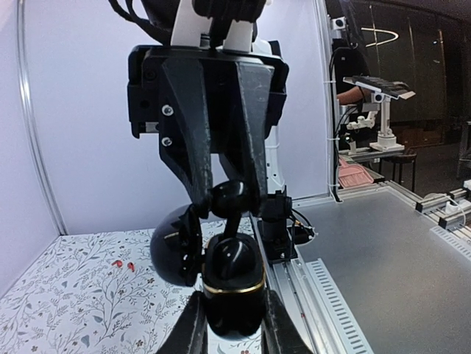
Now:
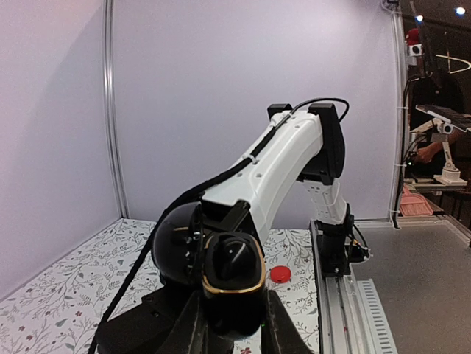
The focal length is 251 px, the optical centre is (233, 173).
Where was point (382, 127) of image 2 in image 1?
[310, 103]
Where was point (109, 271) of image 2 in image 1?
[55, 296]
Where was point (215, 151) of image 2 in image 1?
[141, 151]
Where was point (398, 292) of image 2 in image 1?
[350, 267]
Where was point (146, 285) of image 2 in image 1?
[93, 304]
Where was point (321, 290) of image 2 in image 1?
[270, 278]
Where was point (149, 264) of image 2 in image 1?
[93, 281]
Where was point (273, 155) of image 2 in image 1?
moved
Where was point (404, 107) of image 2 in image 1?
[331, 81]
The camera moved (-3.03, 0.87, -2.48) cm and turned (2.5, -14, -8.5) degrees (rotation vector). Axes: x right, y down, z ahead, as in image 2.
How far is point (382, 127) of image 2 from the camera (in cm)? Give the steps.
Same point in image 1: (310, 103)
Lens distortion: too large to triangulate
Estimated depth ≈ 69.2 cm
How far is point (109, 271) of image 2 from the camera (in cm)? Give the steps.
Same point in image 1: (55, 296)
Lens distortion: too large to triangulate
Estimated depth ≈ 56.5 cm
